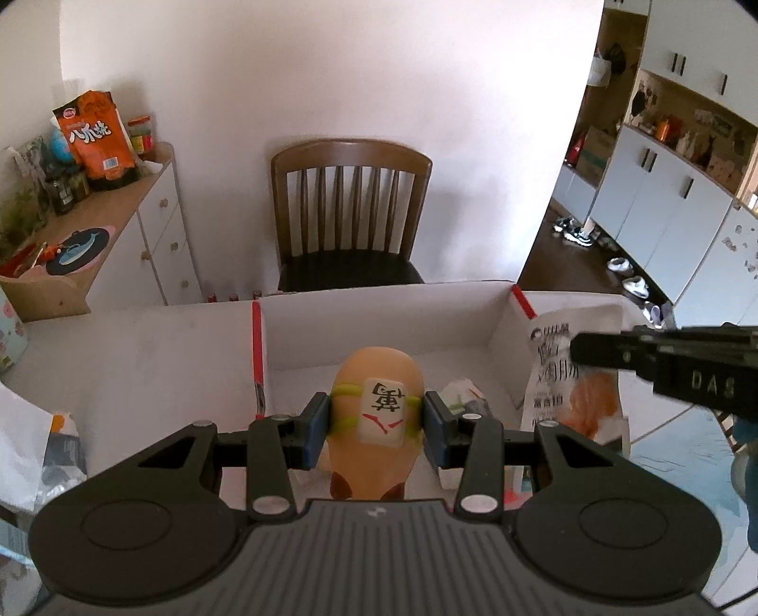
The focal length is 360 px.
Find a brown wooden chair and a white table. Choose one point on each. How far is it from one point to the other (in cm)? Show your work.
Brown wooden chair: at (350, 213), depth: about 106.7 cm
White table: at (141, 350), depth: about 37.9 cm
Offset across the image: about 42.3 cm
Depth offset = 106.7 - 37.9 = 68.8 cm
Distance = sqrt(offset across the image^2 + depth offset^2) = sqrt(42.3^2 + 68.8^2) = 80.8 cm
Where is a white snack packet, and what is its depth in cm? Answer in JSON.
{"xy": [577, 379], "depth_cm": 15.4}
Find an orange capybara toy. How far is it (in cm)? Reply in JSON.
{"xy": [379, 379], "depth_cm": 14.1}
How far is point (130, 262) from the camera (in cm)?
57.9
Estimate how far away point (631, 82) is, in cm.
168.4
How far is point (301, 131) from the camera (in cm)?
87.3
